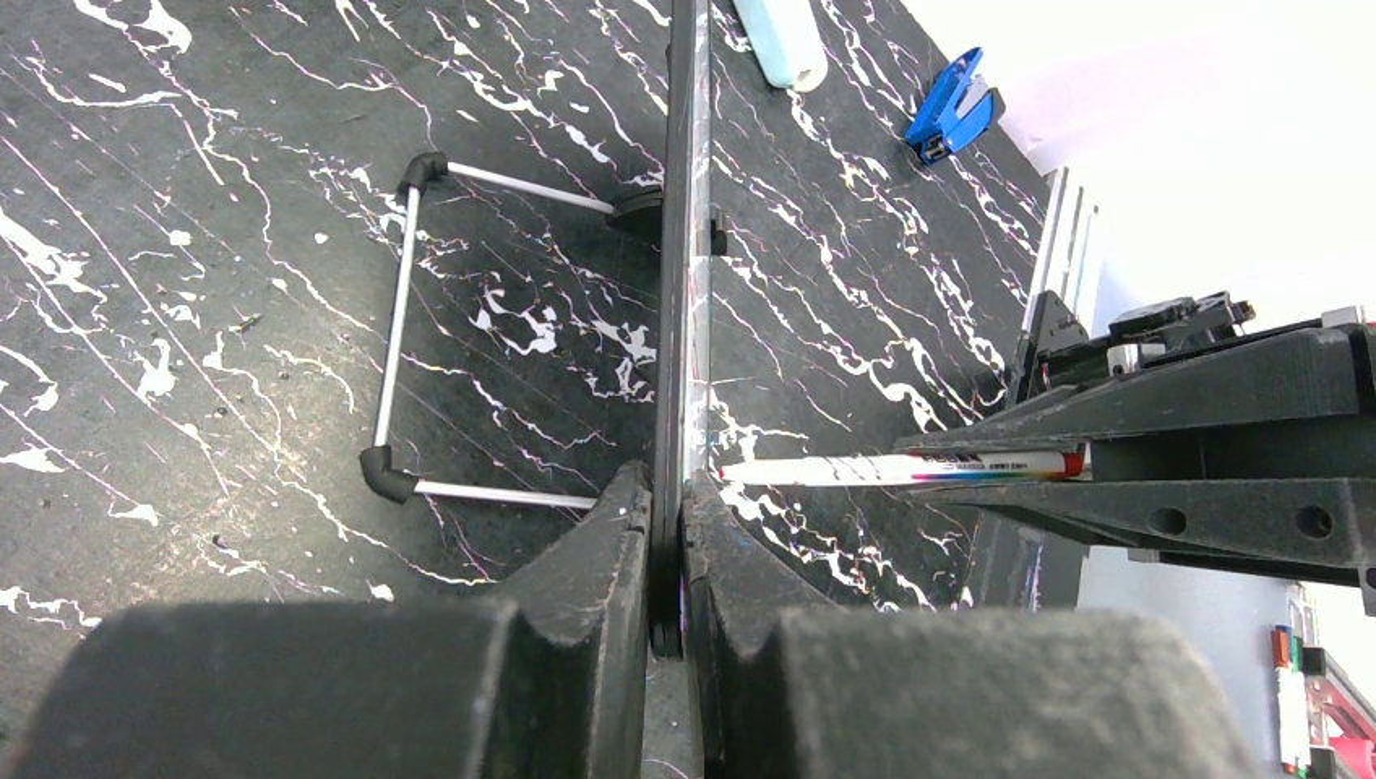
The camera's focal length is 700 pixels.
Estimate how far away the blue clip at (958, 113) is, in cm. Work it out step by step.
Real span ≈ 5.9 cm
Edge pixels: (933, 85), (979, 135)
Apparent span = sqrt((979 - 933)^2 + (135 - 85)^2) = 68 px
Distance = focal length * real span / apparent span = 700 * 5.9 / 68 = 60.7 cm
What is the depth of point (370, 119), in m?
0.313
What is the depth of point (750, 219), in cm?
43.9
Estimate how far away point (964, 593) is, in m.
0.458
